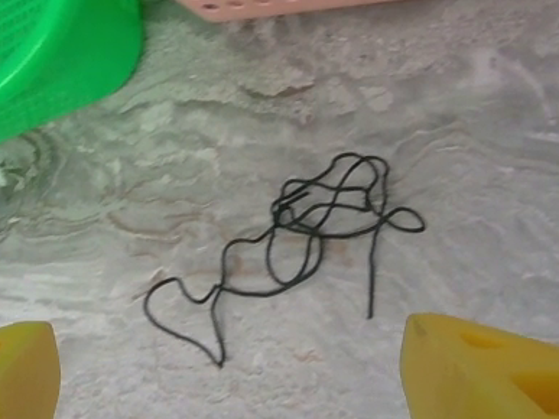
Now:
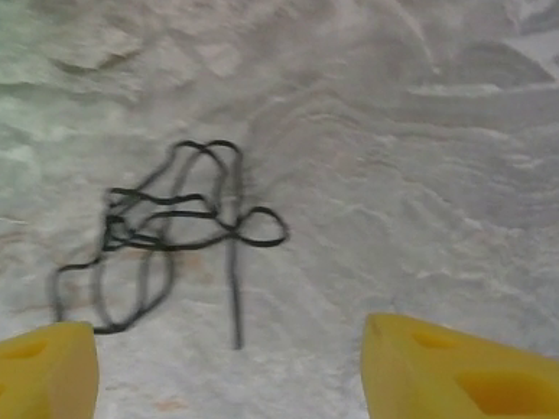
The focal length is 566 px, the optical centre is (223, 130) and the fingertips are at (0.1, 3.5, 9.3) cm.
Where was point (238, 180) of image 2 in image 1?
[384, 189]
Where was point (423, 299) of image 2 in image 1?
[527, 294]
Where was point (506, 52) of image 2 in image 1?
out of view
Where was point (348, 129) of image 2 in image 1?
[476, 159]
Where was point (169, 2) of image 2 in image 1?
[340, 52]
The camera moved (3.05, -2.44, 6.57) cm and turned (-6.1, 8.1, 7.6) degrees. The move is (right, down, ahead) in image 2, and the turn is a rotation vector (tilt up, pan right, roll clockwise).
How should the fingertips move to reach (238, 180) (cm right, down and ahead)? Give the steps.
Match in image 1: (384, 189)
Lens distortion: small
Corrected for the turn = (384, 189) rotated by (6.1, -8.1, -7.6) degrees = (302, 112)
Parallax in y = 112 − 180 = -68 px
Pixels from centre = 112 − 130 = -18 px
Depth = (focal length × move down − pixels from centre × move ahead) / parallax = (566 × (-2.44) − (-18) × 6.57) / (-68) = (-1381.04 − (-118.26)) / (-68) = -1262.78 / (-68) = 18.6 cm
Right of the camera = (x − centre x) × depth / focal length = (238 − 223) × 18.6 / 566 = 0.5 cm
Down from the camera = (y − centre y) × depth / focal length = (180 − 130) × 18.6 / 566 = 1.6 cm
From the fingertips = (right, down, depth) − fingertips = (0.5, 1.6, 18.6) − (0.1, 3.5, 9.3) = (0.4, -1.9, 9.3) cm
Would the fingertips close on that exact spot? no
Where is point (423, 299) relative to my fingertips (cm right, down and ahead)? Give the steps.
Match in image 1: (527, 294)
Lens distortion: small
Corrected for the turn = (527, 294) rotated by (6.1, -8.1, -7.6) degrees = (439, 190)
Parallax in y = 190 − 299 = -109 px
Pixels from centre = 190 − 130 = 60 px
Depth = (focal length × move down − pixels from centre × move ahead) / parallax = (566 × (-2.44) − 60 × 6.57) / (-109) = (-1381.04 − 394.2) / (-109) = -1775.24 / (-109) = 16.3 cm
Right of the camera = (x − centre x) × depth / focal length = (423 − 223) × 16.3 / 566 = 5.8 cm
Down from the camera = (y − centre y) × depth / focal length = (299 − 130) × 16.3 / 566 = 4.9 cm
From the fingertips = (right, down, depth) − fingertips = (5.8, 4.9, 16.3) − (0.1, 3.5, 9.3) = (5.7, 1.4, 7.0) cm
Would the fingertips close on that exact spot? no
